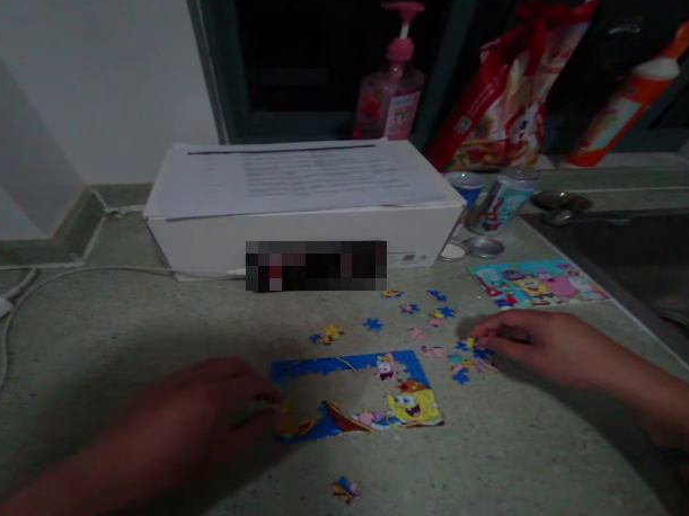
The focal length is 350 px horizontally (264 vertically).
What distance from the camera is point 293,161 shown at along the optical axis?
485mm

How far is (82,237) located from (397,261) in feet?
1.442

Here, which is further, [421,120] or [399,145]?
[421,120]

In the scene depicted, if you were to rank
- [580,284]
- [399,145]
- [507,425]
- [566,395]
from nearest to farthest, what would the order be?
[507,425]
[566,395]
[580,284]
[399,145]

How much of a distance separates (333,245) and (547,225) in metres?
0.391

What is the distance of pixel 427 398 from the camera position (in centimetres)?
31.5

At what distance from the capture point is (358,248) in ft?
1.421

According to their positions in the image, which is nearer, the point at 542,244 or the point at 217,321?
the point at 217,321

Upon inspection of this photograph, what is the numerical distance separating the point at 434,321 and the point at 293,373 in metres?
0.182

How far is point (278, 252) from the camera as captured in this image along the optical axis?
16.47 inches

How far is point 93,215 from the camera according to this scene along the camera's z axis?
1.738 ft

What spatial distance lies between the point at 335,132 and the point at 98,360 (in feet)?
2.225

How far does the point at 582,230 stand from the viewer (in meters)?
0.608

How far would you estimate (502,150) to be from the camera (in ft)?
2.006

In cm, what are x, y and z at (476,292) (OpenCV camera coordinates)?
(16.7, 6.2, 45.8)

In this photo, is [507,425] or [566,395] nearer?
[507,425]

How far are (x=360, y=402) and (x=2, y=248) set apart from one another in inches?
19.14

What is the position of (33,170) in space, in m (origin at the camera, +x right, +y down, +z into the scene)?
(-0.387, -0.141, 0.437)

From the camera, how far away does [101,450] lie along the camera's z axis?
17.1 centimetres

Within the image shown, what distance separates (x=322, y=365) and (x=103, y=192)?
1.681 ft

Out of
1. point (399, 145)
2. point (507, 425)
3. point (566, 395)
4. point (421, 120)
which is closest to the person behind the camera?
point (507, 425)

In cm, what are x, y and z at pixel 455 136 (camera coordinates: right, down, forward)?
(17.5, -24.8, 63.6)

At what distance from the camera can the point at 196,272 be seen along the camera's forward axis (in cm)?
40.8
